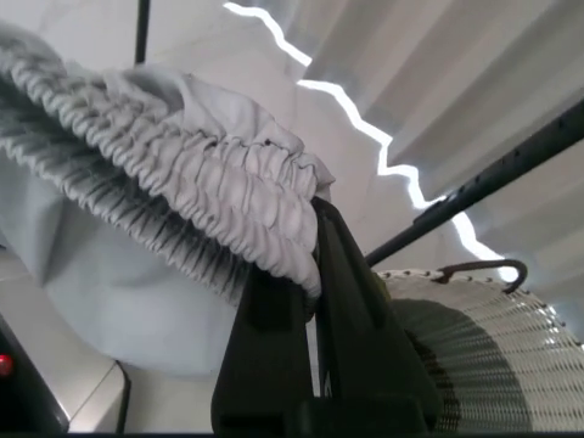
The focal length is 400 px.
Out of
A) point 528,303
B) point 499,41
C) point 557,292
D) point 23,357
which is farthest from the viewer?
point 557,292

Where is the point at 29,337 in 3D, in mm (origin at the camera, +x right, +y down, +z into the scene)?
(-380, 172, 543)

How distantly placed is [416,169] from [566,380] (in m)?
0.805

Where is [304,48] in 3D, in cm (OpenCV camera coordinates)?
(4.6, -62.4, 143.7)

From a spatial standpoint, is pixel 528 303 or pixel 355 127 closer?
pixel 528 303

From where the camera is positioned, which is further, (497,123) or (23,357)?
(497,123)

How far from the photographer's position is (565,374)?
2.337ft

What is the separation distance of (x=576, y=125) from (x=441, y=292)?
0.350 m

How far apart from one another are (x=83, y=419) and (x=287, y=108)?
3.531 ft

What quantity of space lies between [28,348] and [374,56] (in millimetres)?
1228

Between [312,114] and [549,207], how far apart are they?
2.538 ft

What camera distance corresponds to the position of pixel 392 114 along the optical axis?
136.1 cm

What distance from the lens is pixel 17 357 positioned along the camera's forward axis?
1.720ft

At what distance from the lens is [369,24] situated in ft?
4.094

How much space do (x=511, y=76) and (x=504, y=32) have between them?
4.40 inches

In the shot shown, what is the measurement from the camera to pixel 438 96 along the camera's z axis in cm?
120.9

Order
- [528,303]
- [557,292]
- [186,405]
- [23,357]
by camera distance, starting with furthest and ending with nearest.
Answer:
1. [557,292]
2. [186,405]
3. [528,303]
4. [23,357]

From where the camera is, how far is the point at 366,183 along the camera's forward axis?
1326 mm

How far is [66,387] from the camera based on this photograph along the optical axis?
53.4 cm

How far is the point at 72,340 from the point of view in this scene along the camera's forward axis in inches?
22.31

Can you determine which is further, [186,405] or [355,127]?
[355,127]

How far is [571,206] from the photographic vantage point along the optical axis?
3.750ft

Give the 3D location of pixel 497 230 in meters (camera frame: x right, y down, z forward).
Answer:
(0.666, 0.037, 1.322)
